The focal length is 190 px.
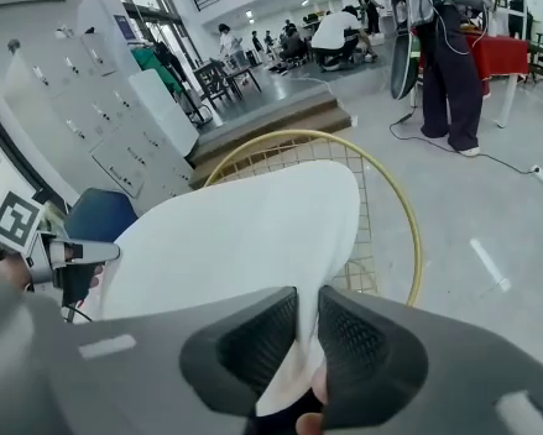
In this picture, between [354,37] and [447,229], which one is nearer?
[447,229]

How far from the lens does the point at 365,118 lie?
153.8 cm

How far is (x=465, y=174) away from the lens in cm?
76.5

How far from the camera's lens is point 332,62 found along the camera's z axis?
198.9 centimetres

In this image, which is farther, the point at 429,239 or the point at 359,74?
the point at 359,74

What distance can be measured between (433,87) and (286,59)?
3.46 meters

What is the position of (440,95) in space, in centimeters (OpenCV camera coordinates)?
(115.3, -85.3, 80.9)

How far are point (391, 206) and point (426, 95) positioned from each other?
36.15 inches

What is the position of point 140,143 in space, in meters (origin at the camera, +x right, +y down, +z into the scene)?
(-1.143, -0.591, 1.423)

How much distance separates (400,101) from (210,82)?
3.07 meters

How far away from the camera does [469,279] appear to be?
531 mm

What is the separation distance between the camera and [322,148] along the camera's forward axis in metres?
1.52

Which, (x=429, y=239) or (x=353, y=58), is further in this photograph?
(x=353, y=58)

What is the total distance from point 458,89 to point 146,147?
233.8 cm

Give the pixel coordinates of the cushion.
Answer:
[235, 240]

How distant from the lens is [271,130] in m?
1.89

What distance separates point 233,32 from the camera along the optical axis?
3.58 meters

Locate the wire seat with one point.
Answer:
[361,219]

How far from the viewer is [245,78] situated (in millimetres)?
3860
